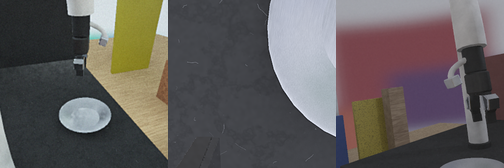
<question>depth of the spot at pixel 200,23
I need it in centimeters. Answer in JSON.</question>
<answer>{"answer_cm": 25.3}</answer>
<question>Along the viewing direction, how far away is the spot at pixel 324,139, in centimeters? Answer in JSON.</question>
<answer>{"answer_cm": 27.4}</answer>
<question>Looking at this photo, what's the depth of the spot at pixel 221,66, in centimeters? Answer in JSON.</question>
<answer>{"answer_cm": 26.4}</answer>
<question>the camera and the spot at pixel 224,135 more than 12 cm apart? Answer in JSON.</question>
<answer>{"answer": true}</answer>
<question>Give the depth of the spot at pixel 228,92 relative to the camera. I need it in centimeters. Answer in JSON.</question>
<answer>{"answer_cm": 27.1}</answer>
